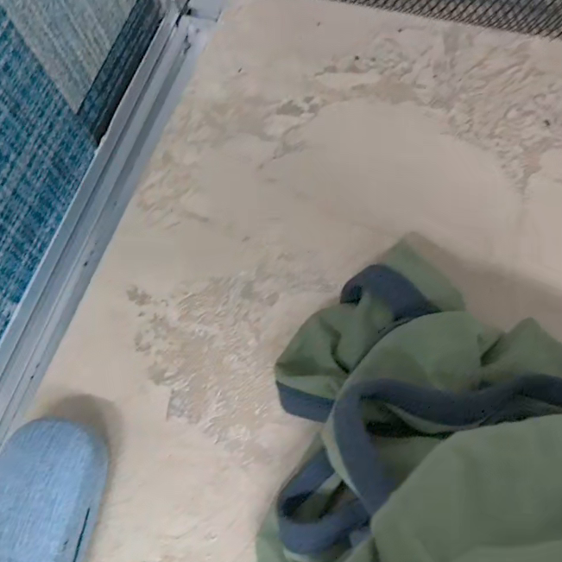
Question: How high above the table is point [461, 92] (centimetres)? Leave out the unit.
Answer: 0.0

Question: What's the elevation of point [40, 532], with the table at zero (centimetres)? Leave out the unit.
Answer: 3.5

